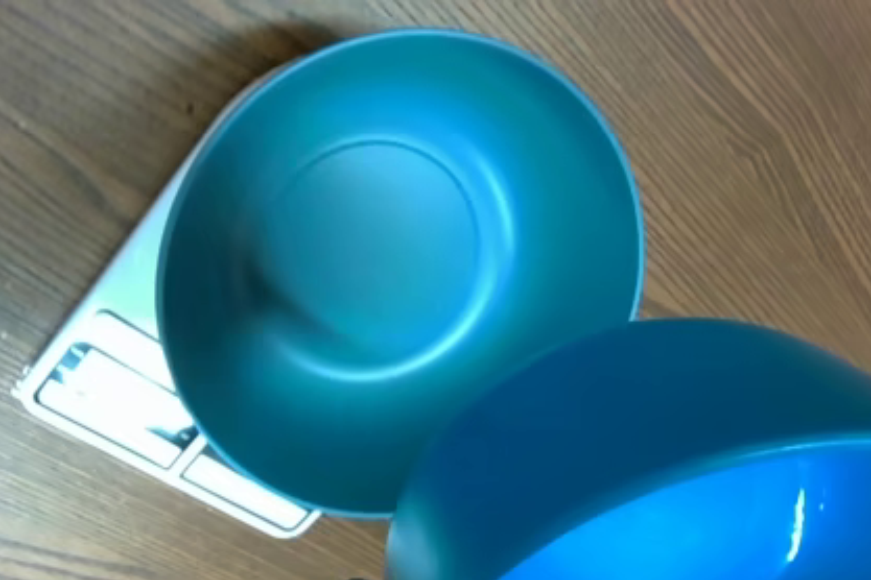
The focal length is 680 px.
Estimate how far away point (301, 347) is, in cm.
28.7
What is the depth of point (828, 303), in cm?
42.4
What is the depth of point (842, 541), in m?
0.108
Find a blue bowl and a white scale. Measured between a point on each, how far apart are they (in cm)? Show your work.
Blue bowl: pixel (404, 236), depth ≈ 28.2 cm
White scale: pixel (97, 384), depth ≈ 29.1 cm
Gap in the image plane ≈ 14.5 cm
Depth gap = 29.1 - 28.2 = 0.9 cm
Total distance = sqrt(gap in the image plane^2 + depth gap^2) = sqrt(14.5^2 + 0.9^2) = 14.5 cm
